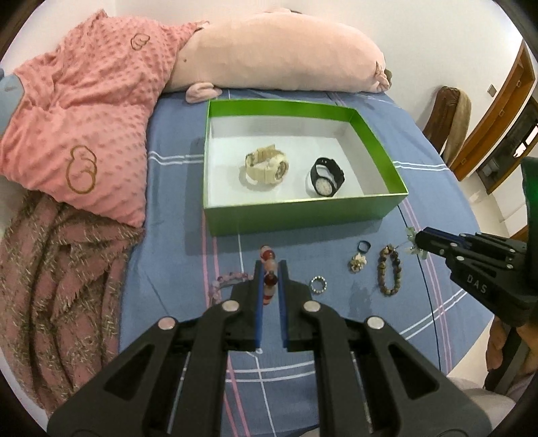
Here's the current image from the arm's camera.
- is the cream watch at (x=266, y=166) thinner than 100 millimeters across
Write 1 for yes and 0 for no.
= 1
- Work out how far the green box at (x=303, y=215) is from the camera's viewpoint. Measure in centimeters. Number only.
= 24.8
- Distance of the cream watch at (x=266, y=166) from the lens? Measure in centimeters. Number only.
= 28.0
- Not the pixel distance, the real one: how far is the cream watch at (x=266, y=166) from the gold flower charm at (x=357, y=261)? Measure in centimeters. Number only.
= 18.0
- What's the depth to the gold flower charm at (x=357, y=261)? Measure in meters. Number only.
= 0.255
